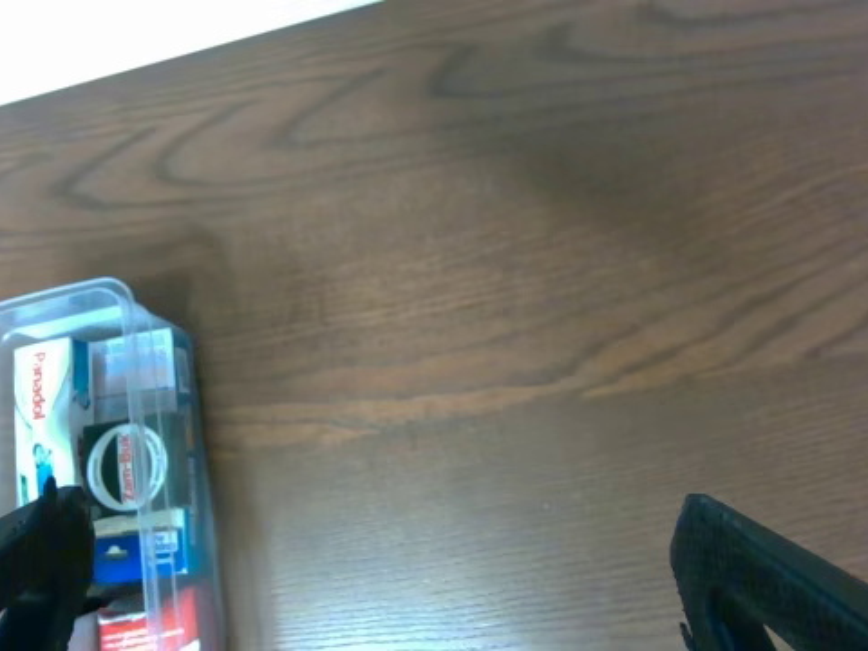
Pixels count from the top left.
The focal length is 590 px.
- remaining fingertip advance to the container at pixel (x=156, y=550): 22.0 cm
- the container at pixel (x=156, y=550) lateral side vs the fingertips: left
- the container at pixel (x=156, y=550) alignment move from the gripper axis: left by 15.2 cm, down by 23.0 cm
